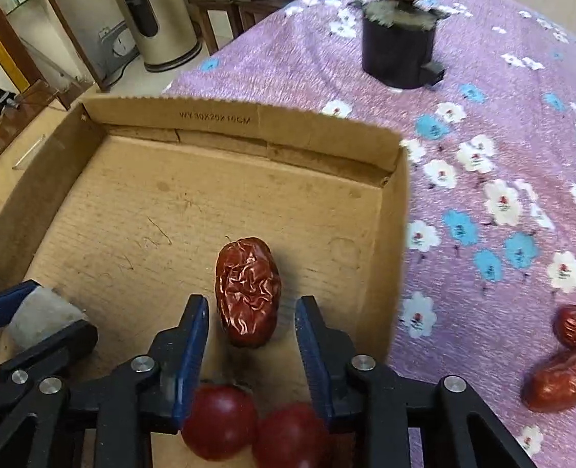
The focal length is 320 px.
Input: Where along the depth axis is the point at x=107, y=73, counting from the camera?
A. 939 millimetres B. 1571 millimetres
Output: B
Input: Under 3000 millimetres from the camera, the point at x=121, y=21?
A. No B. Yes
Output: B
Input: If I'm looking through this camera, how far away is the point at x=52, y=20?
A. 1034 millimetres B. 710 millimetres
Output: A
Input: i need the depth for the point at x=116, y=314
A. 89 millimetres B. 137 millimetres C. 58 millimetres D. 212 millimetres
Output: B
